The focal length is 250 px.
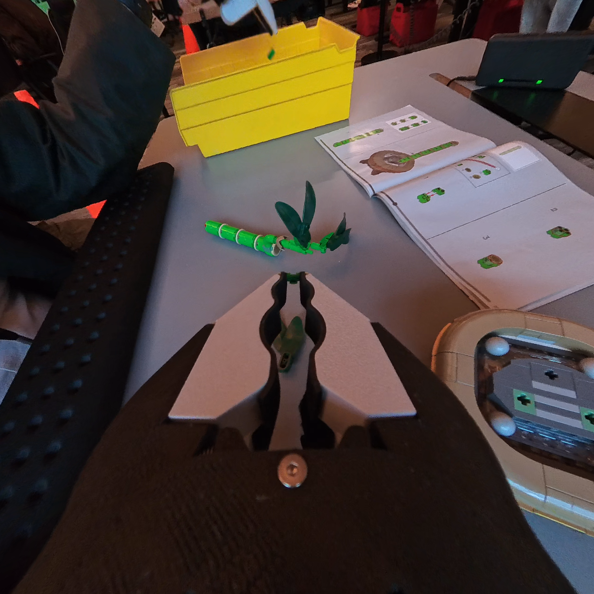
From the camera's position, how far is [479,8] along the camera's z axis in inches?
80.80

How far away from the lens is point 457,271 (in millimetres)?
226

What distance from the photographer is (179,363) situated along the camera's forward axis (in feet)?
0.260

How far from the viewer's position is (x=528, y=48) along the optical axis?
36.5 centimetres

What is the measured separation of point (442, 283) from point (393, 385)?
0.184m

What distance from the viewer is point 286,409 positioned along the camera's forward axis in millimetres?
182

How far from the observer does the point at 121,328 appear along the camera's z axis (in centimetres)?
22.9

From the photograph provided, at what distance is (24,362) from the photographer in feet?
0.717

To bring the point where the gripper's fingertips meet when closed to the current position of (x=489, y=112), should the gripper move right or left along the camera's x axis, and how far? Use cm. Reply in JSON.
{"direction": "right", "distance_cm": 29.2}

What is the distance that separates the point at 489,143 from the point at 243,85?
34.6 centimetres

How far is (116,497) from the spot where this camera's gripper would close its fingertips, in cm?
12.1

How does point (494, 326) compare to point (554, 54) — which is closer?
point (494, 326)

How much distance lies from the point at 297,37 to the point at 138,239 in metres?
0.508

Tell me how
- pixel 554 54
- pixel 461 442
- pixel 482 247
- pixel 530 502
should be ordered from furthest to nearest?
pixel 554 54 → pixel 482 247 → pixel 530 502 → pixel 461 442

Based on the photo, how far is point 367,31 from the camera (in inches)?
128.57

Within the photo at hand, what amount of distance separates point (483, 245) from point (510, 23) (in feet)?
11.940

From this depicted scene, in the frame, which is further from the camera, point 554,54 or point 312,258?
point 554,54

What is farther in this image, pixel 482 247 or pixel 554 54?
pixel 554 54

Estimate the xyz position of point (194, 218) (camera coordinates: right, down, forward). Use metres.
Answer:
(-0.141, -0.108, 0.341)

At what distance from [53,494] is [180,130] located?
1.491 feet

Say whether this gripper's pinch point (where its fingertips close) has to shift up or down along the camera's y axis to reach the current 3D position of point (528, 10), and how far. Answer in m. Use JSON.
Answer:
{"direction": "up", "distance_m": 1.974}

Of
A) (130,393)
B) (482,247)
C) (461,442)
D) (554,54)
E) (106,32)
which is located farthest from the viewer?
(554,54)

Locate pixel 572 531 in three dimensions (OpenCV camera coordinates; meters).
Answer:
(0.140, 0.119, 0.126)

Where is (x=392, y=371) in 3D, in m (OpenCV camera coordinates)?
(0.029, 0.023, 0.076)

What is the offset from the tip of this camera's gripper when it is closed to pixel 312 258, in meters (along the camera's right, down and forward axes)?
(0.017, -0.027, 0.110)

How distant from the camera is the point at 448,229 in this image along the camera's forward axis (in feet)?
0.823

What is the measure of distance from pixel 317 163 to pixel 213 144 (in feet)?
0.622
